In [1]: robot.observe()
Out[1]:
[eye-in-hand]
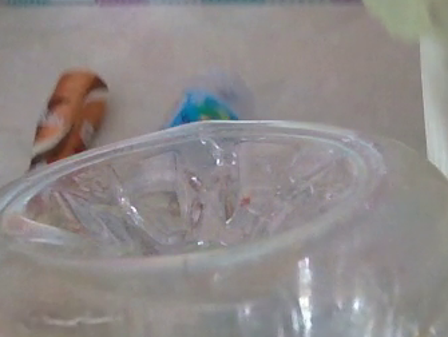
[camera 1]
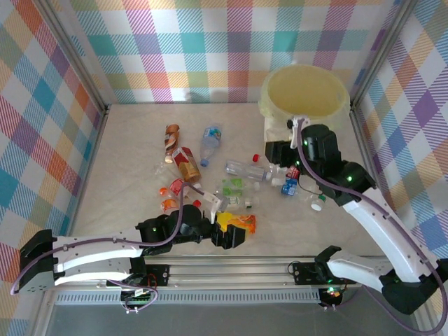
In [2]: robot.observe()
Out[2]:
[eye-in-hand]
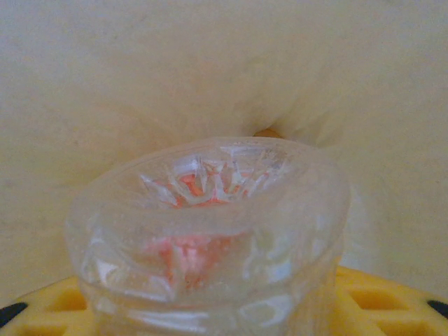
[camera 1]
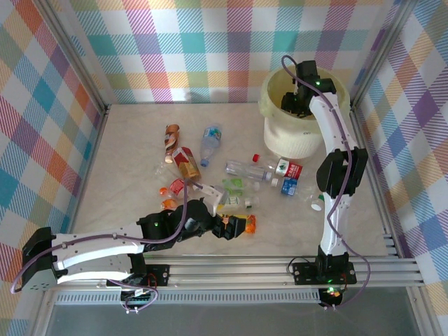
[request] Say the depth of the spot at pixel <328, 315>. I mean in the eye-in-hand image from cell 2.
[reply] Looks like 6.3 cm.
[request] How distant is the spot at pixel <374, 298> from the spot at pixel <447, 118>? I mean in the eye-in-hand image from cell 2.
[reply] They're about 10.8 cm apart.
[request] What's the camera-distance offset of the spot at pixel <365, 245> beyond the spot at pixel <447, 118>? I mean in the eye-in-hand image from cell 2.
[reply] Depth difference is 11.4 cm.
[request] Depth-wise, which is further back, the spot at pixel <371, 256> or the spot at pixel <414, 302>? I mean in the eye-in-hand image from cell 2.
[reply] Farther: the spot at pixel <371, 256>
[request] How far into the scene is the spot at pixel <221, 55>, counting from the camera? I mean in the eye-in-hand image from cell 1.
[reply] It's 62.1 cm away.
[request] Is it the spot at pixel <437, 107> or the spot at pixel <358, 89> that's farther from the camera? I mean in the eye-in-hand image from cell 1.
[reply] The spot at pixel <358, 89>, I'd say.
